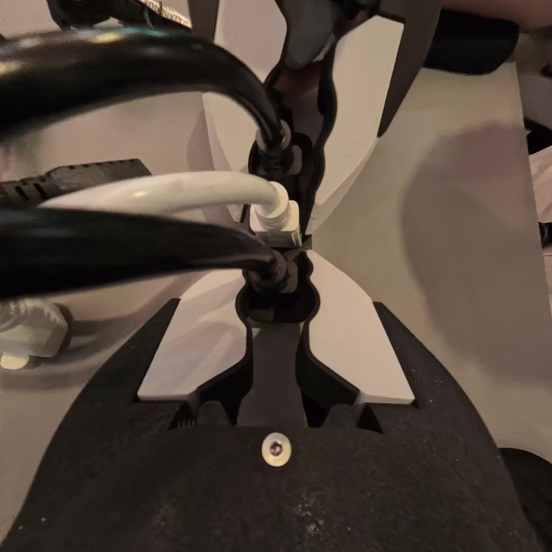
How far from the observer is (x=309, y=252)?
124 mm

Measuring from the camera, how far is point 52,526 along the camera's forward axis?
41 millimetres

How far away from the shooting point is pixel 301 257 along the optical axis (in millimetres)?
127

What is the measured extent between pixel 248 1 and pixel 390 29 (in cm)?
5.7

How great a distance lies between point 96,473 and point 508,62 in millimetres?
399

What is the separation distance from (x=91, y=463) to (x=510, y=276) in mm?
283

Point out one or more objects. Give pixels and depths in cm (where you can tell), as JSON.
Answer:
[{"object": "loose black connector", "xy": [73, 179], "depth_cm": 12.4}, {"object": "black plug", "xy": [273, 278]}, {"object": "grey table", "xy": [450, 231], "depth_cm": 20.3}, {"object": "loose white connector", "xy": [21, 340], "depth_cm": 11.8}, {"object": "white cord", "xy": [161, 193]}, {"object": "white plug", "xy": [276, 221], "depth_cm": 10.4}]

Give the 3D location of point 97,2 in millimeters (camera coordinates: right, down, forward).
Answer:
(-100, -153, 140)

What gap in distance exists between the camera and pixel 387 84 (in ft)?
0.347

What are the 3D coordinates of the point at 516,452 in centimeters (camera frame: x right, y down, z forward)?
(17.6, 12.9, 18.4)

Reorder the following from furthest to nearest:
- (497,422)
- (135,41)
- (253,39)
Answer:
(497,422), (253,39), (135,41)

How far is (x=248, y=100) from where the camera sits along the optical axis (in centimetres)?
6.2

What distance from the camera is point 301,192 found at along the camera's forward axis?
0.136 m

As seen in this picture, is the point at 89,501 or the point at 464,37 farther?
the point at 464,37

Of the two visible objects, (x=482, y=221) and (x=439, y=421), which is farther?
(x=482, y=221)

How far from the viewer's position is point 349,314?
88mm

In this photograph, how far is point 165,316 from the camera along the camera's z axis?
86mm

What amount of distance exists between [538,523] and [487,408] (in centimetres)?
6.8
